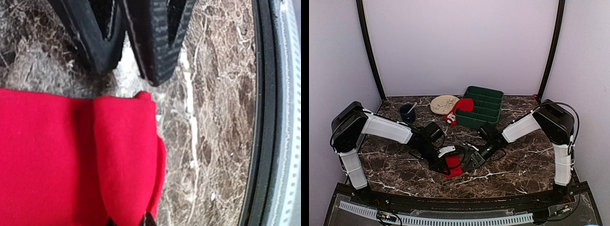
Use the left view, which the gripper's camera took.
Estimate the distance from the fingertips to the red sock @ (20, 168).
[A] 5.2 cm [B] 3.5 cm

A

